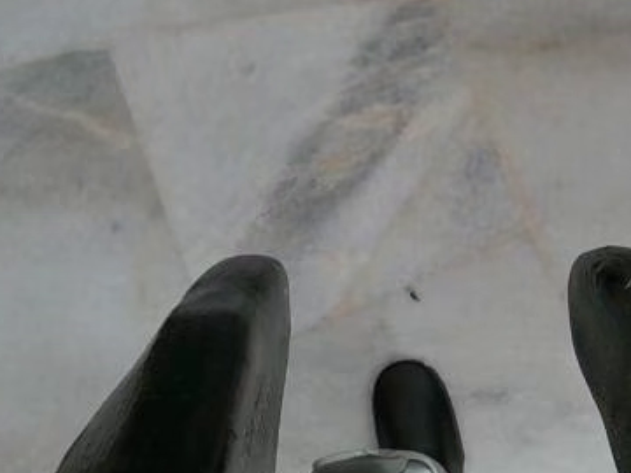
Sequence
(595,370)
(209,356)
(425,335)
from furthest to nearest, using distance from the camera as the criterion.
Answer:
1. (425,335)
2. (595,370)
3. (209,356)

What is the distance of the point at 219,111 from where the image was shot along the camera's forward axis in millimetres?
724

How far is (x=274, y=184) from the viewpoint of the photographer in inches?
27.71

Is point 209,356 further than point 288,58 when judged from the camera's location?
No

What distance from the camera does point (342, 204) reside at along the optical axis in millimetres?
689

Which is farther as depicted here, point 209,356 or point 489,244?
point 489,244

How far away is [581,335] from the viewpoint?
10.0cm

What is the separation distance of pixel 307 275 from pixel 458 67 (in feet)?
0.824

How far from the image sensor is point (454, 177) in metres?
0.676

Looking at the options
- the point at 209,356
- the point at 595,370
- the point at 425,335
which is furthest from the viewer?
the point at 425,335

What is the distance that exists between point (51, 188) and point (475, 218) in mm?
437

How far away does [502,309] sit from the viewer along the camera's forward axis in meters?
0.657

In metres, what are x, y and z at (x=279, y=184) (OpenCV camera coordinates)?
(-0.036, -0.051, 0.703)

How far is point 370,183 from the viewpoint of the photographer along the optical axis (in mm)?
686

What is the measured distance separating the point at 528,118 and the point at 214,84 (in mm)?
315

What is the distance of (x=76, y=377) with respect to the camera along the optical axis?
0.724 meters

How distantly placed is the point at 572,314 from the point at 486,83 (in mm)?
615

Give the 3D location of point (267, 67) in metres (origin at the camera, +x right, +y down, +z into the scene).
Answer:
(-0.050, -0.172, 0.720)

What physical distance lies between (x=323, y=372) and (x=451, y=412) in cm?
12.4

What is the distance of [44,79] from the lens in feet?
2.538

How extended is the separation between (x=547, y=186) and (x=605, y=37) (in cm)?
15.7

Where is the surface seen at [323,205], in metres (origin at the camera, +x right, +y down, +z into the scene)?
(0.007, -0.030, 0.692)
